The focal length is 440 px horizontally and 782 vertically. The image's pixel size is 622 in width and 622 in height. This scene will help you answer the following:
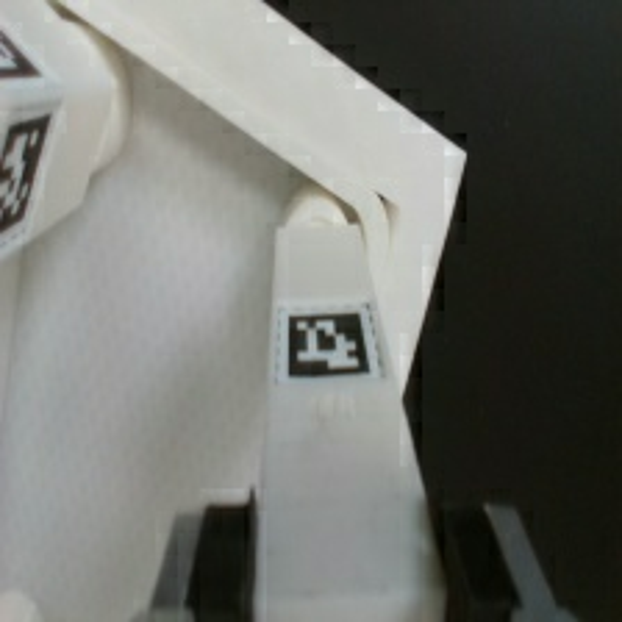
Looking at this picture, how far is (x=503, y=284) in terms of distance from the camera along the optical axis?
0.214 meters

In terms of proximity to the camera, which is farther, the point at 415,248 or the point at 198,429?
the point at 198,429

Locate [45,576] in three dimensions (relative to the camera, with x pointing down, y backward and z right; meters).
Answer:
(0.079, -0.227, -0.140)

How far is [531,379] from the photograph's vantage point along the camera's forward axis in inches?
8.79

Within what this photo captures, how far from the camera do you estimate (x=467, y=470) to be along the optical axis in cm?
23.1

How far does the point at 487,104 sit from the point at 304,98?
88mm

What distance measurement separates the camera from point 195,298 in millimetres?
206

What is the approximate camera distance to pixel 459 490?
233 mm

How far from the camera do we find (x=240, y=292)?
207 millimetres

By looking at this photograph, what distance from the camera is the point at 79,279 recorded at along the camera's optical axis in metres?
0.202

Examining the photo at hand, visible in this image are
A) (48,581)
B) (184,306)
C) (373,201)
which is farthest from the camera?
(48,581)

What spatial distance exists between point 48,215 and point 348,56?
12.2cm

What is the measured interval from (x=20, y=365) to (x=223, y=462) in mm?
98

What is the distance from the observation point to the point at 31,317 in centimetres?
20.4

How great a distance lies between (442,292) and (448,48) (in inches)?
2.50

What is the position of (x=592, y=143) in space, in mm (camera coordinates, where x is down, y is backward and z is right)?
(-43, -205, 129)

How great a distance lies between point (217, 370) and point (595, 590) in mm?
220

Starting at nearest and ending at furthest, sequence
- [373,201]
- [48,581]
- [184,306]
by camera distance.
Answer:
[373,201] → [184,306] → [48,581]

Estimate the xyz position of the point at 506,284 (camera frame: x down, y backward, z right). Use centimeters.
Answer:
(-0.6, -21.4, 9.3)

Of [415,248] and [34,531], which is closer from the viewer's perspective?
[415,248]

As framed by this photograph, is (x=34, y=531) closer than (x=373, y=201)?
No

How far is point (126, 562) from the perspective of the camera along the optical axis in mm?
228

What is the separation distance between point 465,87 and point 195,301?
135 millimetres
